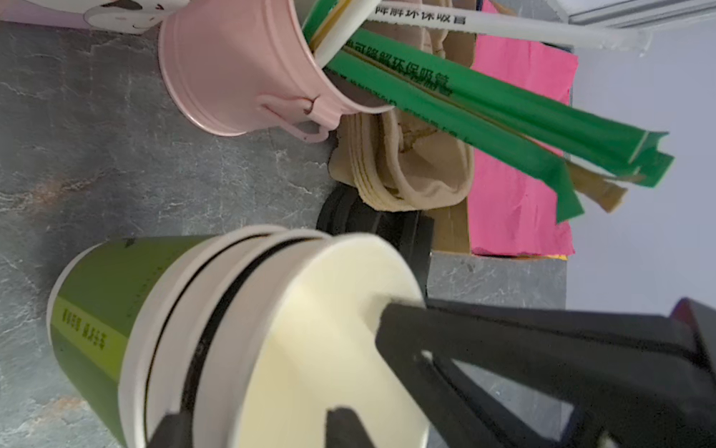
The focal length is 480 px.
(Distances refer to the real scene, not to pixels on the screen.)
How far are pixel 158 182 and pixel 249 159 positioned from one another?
0.228 feet

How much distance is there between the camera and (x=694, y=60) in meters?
0.743

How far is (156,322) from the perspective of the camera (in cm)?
12.6

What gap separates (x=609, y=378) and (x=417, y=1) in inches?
7.52

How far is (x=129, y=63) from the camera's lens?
0.787ft

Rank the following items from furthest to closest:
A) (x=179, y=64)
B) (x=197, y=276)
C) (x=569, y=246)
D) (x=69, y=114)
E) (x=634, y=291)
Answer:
(x=634, y=291)
(x=569, y=246)
(x=179, y=64)
(x=69, y=114)
(x=197, y=276)

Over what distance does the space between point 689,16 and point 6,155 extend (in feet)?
2.796

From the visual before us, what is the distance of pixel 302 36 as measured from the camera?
186 mm

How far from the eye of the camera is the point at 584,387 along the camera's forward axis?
12.6 cm

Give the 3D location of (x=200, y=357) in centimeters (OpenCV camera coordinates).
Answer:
(-4.0, 3.1, 12.0)

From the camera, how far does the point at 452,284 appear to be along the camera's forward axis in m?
0.513

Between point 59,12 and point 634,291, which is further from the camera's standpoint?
point 634,291

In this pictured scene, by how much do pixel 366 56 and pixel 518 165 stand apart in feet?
0.270

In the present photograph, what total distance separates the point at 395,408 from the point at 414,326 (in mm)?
37

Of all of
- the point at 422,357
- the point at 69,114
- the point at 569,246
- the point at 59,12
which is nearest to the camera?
the point at 422,357

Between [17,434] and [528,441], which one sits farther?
[17,434]

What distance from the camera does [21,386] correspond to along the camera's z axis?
0.680 feet

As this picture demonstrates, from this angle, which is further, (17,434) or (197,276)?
(17,434)

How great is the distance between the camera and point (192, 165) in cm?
27.5

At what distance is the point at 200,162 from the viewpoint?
0.280 m

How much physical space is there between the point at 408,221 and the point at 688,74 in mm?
574

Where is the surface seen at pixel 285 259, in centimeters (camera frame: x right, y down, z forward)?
(-2.0, 0.9, 12.9)

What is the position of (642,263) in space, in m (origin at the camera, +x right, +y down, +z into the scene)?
(0.354, 0.041, 0.737)
